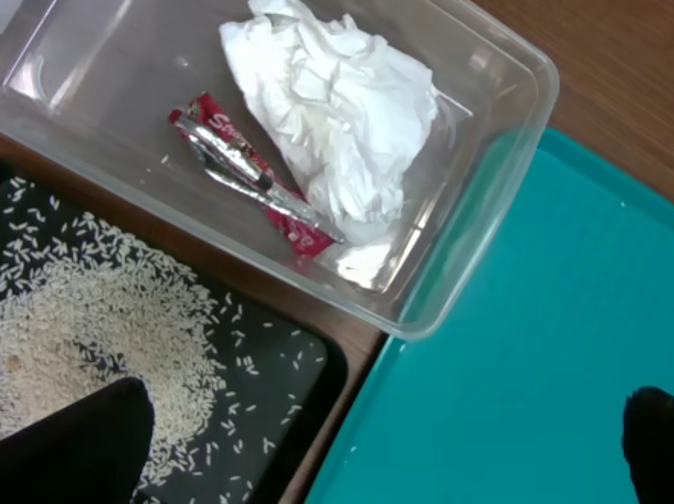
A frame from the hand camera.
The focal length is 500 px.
Q1. From the jaws, how far left or right is the red wrapper? Use cm.
A1. 5.7 cm to the left.

Q2. how far forward must the claw go to be level with the red wrapper
Use cm.
A2. 23.2 cm.

